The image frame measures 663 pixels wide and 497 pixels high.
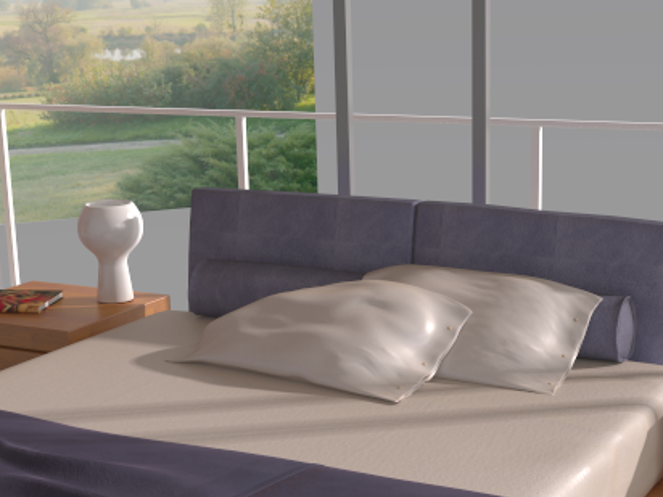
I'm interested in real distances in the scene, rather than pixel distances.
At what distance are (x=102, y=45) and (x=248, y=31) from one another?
99.2 inches

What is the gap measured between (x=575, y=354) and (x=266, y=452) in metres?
1.02

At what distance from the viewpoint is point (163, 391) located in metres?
3.87

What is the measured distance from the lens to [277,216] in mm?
4684

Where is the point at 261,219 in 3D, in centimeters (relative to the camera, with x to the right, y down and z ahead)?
(-23, -9, 471)

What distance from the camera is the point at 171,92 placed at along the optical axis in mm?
24198

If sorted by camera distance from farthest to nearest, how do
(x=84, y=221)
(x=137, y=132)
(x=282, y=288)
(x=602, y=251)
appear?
1. (x=137, y=132)
2. (x=84, y=221)
3. (x=282, y=288)
4. (x=602, y=251)

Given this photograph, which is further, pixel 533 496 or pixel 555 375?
pixel 555 375

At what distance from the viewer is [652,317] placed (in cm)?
408

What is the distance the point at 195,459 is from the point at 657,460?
4.09 feet

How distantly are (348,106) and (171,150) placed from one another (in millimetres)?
19619

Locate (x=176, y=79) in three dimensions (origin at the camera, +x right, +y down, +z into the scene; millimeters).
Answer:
(-2594, -2807, 24184)

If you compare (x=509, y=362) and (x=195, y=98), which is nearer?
(x=509, y=362)

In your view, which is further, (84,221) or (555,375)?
(84,221)

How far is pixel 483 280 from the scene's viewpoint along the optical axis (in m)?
4.13

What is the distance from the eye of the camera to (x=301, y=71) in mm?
24967

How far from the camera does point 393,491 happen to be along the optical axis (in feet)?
9.88

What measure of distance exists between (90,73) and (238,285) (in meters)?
19.7

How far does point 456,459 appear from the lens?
3.26 m

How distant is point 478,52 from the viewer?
4738mm

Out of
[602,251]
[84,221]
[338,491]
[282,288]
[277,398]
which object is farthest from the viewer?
[84,221]

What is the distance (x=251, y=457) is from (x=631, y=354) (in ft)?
4.40

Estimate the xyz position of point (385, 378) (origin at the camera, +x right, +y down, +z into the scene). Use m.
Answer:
(0.14, 0.35, 3.81)
